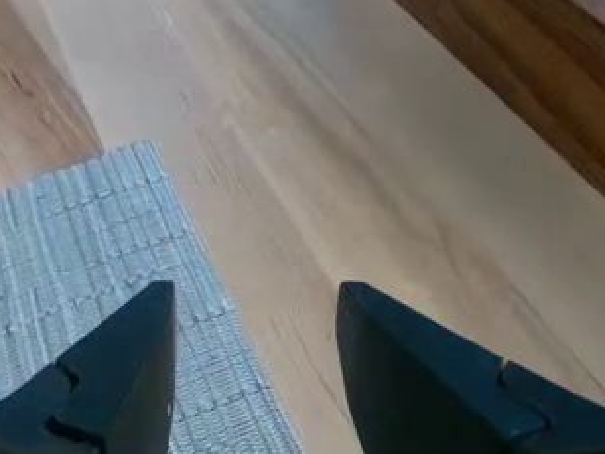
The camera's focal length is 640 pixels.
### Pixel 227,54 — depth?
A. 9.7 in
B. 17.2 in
A

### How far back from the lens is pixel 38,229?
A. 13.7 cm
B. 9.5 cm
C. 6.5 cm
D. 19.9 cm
D

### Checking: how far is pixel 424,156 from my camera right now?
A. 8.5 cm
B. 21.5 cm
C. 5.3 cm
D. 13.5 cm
B

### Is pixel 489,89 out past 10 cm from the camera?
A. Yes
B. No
A

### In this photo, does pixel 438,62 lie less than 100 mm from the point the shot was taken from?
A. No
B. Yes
A

